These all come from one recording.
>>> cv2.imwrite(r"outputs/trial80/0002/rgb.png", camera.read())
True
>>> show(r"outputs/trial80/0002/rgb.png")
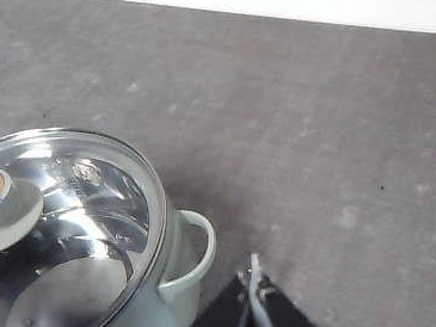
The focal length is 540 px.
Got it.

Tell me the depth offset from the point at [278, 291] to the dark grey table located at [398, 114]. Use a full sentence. The offset in depth of the dark grey table located at [398, 114] relative to the point at [278, 291] is 51.4 cm.
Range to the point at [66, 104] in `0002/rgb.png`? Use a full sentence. Measured from the camera, the point at [66, 104] in `0002/rgb.png` is 75.5 cm away.
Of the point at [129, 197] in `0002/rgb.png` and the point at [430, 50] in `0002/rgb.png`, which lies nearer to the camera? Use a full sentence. In the comparison between the point at [129, 197] in `0002/rgb.png` and the point at [430, 50] in `0002/rgb.png`, the closer to the camera is the point at [129, 197] in `0002/rgb.png`.
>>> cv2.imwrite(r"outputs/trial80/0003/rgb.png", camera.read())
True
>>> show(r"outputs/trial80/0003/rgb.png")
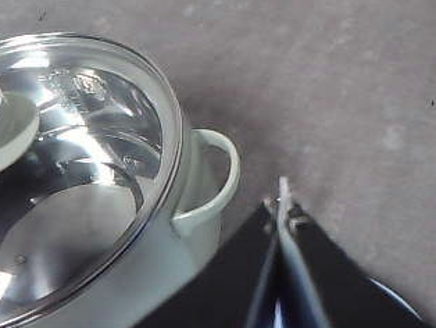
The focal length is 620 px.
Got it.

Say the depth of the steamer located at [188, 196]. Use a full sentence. Along the camera's viewing axis, the steamer located at [188, 196] is 40.9 cm out.
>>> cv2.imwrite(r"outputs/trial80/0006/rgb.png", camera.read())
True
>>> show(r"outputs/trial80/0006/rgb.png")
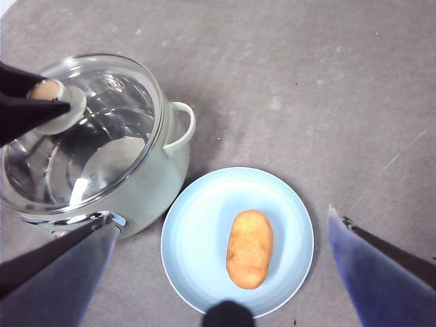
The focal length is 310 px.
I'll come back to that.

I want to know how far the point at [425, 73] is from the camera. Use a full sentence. The z-distance from the camera to the point at [425, 73] is 50.1 cm.
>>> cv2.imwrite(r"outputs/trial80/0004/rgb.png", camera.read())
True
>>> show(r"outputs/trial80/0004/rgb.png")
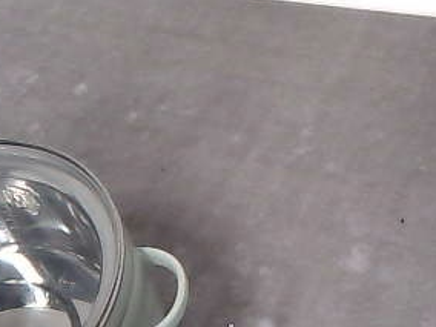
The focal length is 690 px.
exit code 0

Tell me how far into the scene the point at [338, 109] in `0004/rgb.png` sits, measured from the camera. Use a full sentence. The distance from the camera to the point at [338, 109] in `0004/rgb.png` is 67.3 cm.
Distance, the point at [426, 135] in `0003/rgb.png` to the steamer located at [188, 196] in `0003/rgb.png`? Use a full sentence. The direct distance between the point at [426, 135] in `0003/rgb.png` and the steamer located at [188, 196] in `0003/rgb.png` works out to 24.2 cm.
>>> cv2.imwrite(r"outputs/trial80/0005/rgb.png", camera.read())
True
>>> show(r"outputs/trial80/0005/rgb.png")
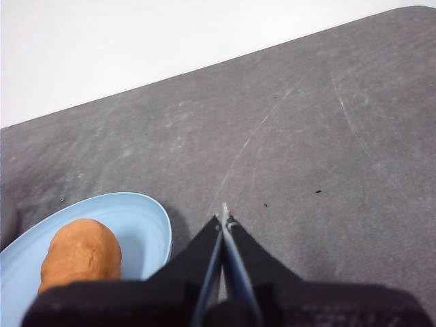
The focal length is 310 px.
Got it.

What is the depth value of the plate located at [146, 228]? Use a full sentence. The distance between the lens and the plate located at [146, 228] is 31.9 cm.
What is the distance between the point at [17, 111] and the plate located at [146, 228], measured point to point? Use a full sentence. The point at [17, 111] and the plate located at [146, 228] sit about 68.8 cm from each other.
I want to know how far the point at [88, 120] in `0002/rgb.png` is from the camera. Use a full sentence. The camera's distance to the point at [88, 120] in `0002/rgb.png` comes out to 72.4 cm.
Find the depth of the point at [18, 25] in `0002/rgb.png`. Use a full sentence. The camera sees the point at [18, 25] in `0002/rgb.png` at a depth of 92.4 cm.
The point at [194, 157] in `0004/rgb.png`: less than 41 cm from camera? No
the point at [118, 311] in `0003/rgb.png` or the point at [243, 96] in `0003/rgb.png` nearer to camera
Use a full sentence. Between the point at [118, 311] in `0003/rgb.png` and the point at [243, 96] in `0003/rgb.png`, the one more in the foreground is the point at [118, 311] in `0003/rgb.png`.
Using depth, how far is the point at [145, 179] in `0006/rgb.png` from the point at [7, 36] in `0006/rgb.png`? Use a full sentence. Measured in 3D, the distance from the point at [145, 179] in `0006/rgb.png` to the point at [7, 36] in `0006/rgb.png` is 67.8 cm.
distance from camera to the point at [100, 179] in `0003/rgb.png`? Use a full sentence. The point at [100, 179] in `0003/rgb.png` appears at a camera distance of 55.6 cm.
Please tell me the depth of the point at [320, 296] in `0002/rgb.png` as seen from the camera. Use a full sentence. The camera's distance to the point at [320, 296] in `0002/rgb.png` comes out to 49.0 cm.
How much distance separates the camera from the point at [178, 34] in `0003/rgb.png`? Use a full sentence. The camera's distance to the point at [178, 34] in `0003/rgb.png` comes out to 67.6 cm.
